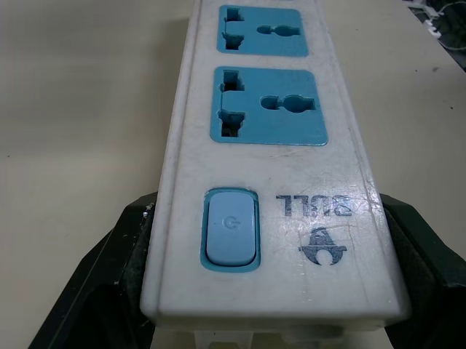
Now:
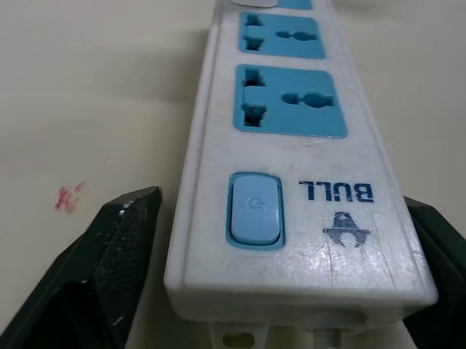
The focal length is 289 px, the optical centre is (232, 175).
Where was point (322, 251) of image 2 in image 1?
moved
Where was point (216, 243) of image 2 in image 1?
moved
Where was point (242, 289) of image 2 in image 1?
moved
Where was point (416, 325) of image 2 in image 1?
on the gripper
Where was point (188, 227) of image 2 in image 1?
moved
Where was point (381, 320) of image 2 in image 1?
on the gripper
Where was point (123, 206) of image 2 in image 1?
on the gripper
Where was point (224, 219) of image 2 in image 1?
moved
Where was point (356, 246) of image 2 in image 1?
moved
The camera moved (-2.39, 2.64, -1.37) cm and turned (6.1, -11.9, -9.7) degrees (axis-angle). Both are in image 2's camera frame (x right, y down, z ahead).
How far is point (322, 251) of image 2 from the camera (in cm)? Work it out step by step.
In image 1: it moved, so can't triangulate
Estimated depth: about 6.5 cm
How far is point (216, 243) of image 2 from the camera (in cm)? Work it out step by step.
In image 1: it moved, so can't triangulate
Estimated depth: about 6.5 cm
